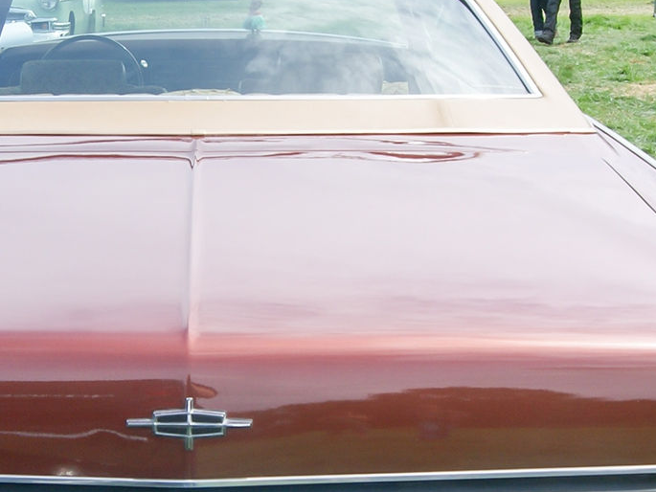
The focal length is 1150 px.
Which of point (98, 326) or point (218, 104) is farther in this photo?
point (218, 104)

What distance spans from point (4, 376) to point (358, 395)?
1.57 feet

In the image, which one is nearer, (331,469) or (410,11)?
(331,469)

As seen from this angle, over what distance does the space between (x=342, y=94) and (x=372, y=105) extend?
127mm

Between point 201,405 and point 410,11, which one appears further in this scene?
point 410,11

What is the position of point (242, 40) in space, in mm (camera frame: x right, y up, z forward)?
(-220, 525, 2971)

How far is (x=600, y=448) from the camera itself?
161cm

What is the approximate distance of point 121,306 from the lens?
5.27ft

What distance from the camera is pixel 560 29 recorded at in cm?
1510

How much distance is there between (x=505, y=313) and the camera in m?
1.67

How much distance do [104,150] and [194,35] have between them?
3.47 feet

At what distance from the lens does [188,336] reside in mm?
1543

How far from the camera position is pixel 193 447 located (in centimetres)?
152

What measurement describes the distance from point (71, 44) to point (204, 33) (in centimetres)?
39

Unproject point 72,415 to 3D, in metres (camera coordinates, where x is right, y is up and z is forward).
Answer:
(-0.34, -0.23, 1.52)

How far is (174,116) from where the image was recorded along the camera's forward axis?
8.39 ft

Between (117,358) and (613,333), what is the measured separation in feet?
2.24

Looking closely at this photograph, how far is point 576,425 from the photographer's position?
1600 millimetres

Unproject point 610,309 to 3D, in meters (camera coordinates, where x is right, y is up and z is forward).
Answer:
(0.40, -0.09, 1.71)

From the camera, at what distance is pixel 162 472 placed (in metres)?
1.53

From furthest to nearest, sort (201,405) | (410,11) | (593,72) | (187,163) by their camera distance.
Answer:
(593,72)
(410,11)
(187,163)
(201,405)

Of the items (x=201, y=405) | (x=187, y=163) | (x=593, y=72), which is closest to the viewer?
(x=201, y=405)

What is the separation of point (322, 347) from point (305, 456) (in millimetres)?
148
